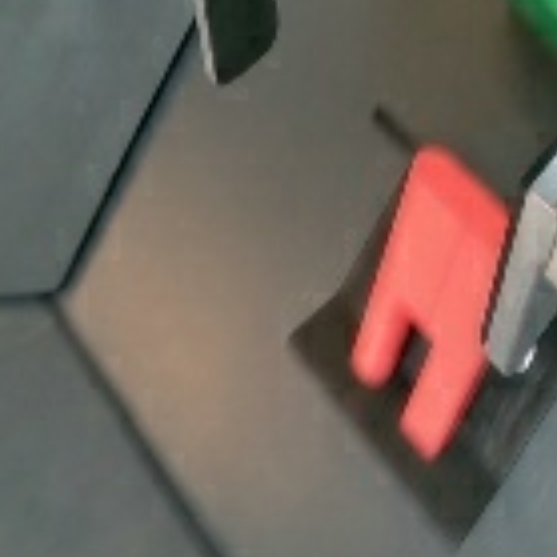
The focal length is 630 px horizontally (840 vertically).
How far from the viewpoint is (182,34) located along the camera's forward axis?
422 mm

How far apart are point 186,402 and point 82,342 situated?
0.10 meters

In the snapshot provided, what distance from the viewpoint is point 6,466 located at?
40.9cm

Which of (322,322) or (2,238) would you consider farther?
(2,238)

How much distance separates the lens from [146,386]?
0.43m

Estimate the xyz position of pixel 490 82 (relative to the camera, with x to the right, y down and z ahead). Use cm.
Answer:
(11.6, -8.1, 33.3)

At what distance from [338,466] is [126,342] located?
167mm

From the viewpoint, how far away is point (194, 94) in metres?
0.42

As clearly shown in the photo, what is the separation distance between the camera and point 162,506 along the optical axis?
1.322 ft

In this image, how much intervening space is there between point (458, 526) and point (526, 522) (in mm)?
44

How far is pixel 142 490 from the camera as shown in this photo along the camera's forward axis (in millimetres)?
407

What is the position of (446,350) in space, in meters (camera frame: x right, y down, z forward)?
(0.077, 0.025, 0.279)

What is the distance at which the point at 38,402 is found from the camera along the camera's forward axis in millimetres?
433

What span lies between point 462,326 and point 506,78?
123 mm

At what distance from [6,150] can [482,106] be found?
1.014 feet

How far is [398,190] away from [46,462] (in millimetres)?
258

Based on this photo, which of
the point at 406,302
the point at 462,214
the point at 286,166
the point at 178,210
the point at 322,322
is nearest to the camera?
the point at 462,214

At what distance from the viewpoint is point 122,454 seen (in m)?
0.42

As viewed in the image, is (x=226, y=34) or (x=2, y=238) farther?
(x=2, y=238)

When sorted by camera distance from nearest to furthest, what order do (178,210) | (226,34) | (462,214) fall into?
(226,34), (462,214), (178,210)

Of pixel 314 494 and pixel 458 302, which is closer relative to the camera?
pixel 458 302

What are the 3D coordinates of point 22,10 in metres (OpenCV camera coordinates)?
(-0.161, -0.127, 0.410)

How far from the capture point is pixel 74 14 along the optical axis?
41.3cm
